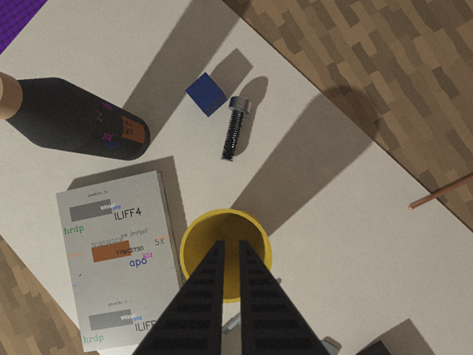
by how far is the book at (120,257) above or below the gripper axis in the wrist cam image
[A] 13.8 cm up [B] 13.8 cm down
B
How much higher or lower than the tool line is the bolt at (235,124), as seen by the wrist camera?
1.1 cm up
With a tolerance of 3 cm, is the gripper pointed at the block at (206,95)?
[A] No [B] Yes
A
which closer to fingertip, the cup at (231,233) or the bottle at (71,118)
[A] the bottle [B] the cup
A
